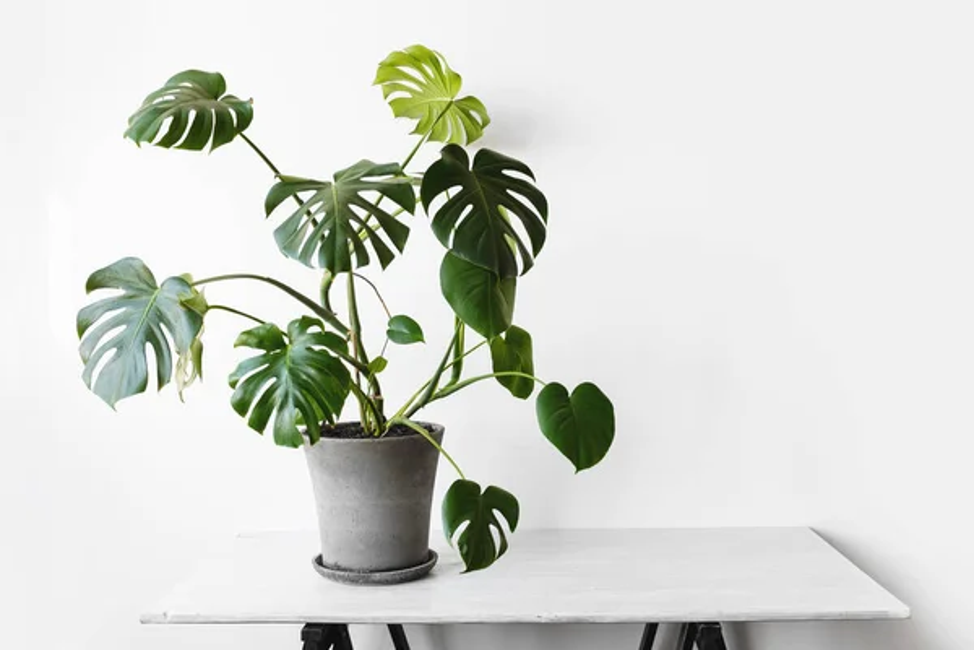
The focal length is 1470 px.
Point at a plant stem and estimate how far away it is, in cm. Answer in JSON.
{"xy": [362, 355], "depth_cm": 250.5}
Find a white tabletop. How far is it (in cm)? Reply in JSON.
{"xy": [546, 580], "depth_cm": 247.2}
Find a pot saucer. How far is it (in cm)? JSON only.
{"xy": [375, 574], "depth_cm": 244.4}
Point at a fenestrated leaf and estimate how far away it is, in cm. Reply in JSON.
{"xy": [343, 216], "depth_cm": 223.0}
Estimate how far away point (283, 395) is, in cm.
225.7
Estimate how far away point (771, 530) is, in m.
2.784
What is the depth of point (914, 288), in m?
2.762
